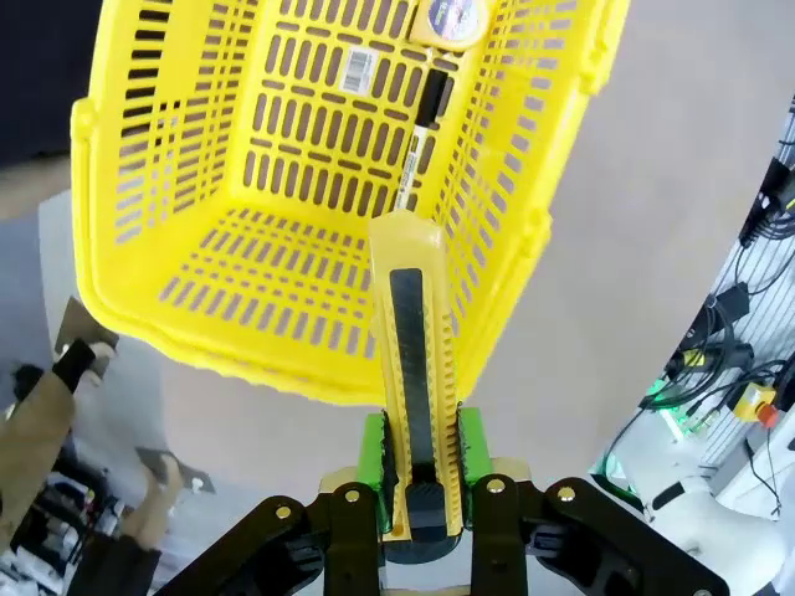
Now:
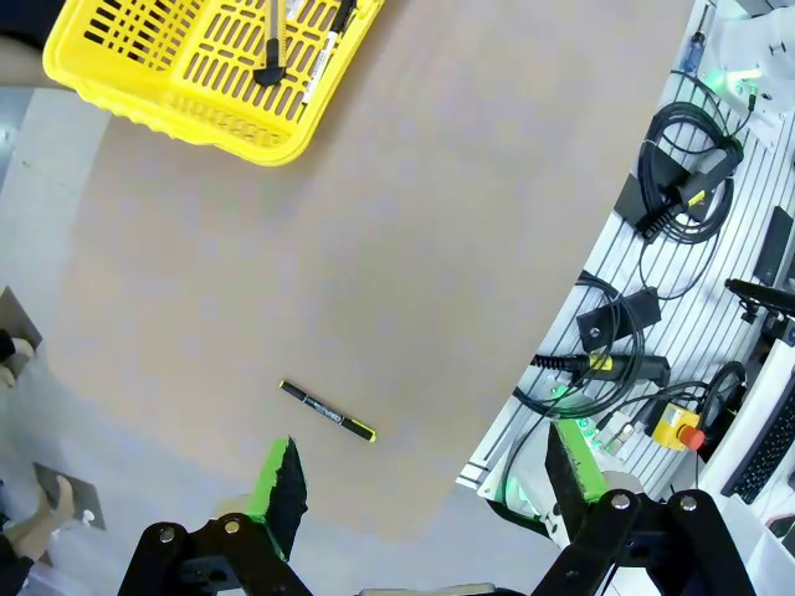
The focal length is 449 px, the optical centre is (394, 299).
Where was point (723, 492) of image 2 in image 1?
[790, 447]
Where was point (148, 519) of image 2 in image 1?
[256, 476]
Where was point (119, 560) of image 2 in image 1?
[233, 515]
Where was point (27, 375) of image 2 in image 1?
[112, 373]
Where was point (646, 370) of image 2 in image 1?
[734, 360]
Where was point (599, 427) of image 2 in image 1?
[688, 414]
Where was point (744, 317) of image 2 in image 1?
out of view
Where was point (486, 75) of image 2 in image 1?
[608, 140]
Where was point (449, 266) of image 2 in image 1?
[571, 340]
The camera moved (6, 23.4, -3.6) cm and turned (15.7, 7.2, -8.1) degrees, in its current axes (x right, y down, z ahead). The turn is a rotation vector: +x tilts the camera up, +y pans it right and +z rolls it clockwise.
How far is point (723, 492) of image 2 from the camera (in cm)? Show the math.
In image 1: (790, 447)
Lens distortion: too large to triangulate
Depth by eye ≈ 68.6 cm
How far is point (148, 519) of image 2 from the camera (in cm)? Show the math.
In image 1: (256, 476)
Lens distortion: too large to triangulate
Depth by eye ≈ 157.5 cm
